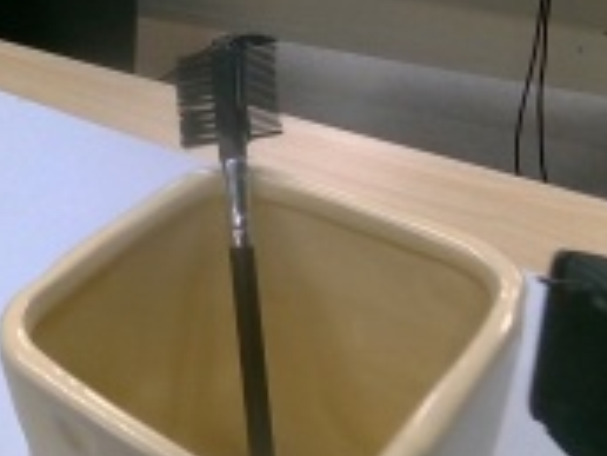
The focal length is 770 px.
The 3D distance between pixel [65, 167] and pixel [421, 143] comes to 127.3 cm.
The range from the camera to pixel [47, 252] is 33.2 cm.
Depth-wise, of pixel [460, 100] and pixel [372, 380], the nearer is pixel [372, 380].
